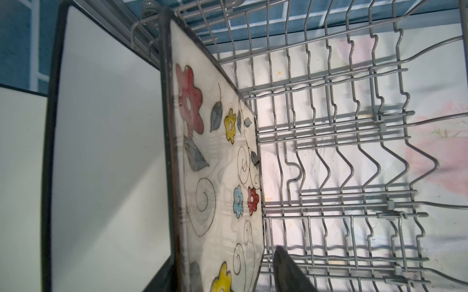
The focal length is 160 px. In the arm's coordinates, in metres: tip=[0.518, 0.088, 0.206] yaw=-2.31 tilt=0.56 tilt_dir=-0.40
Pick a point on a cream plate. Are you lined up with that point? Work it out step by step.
Cream plate: at (108, 151)
Going straight down, the gripper lands at: (245, 211)
Gap right in the picture ≈ -0.095 m
Gap up in the picture ≈ 0.057 m
Picture right, in the arm's axes = (cos(yaw), sin(yaw)) = (cos(-2.31), sin(-2.31)) = (-0.674, -0.739)
Picture up, in the arm's axes = (-sin(yaw), cos(yaw)) = (0.739, -0.674)
Move = gap right × picture right + gap up × picture up = -0.095 × (-0.674, -0.739) + 0.057 × (0.739, -0.674) = (0.106, 0.032) m
New position = tip + move = (0.518, 0.088) + (0.106, 0.032) = (0.624, 0.120) m
Length of the move = √(0.106² + 0.032²) = 0.111 m
Lined up (within 0.02 m)? 0.111 ≥ 0.02, so no
